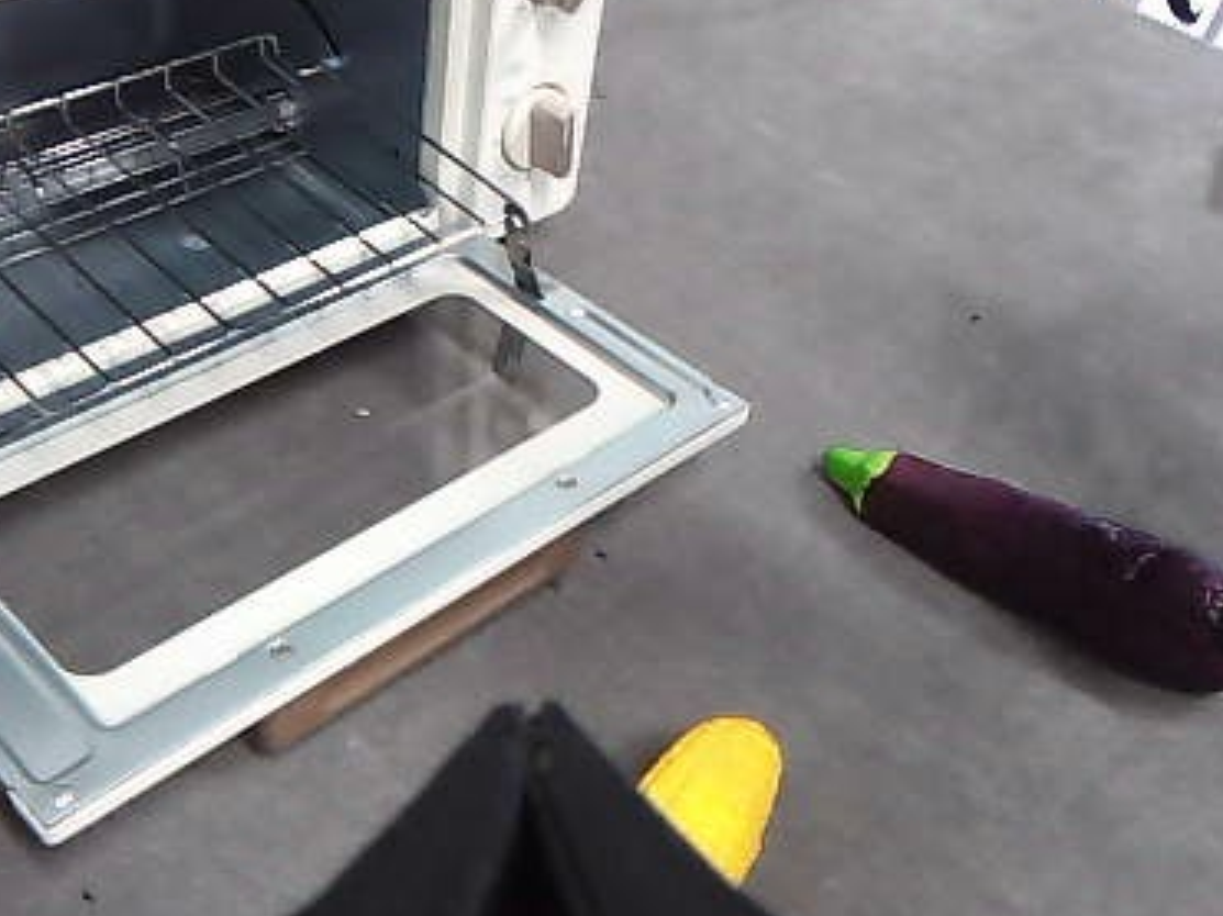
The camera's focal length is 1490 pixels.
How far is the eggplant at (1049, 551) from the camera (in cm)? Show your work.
Actual size ≈ 4.1 cm
Endpoints: (1019, 611), (1071, 508)
Apparent size = sqrt((1071 - 1019)^2 + (611 - 508)^2) = 115 px
Depth = focal length * actual size / apparent size = 1490 * 4.1 / 115 = 53.1 cm
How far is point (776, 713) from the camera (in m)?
0.506
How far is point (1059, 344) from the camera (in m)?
0.681
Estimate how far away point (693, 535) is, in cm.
56.6
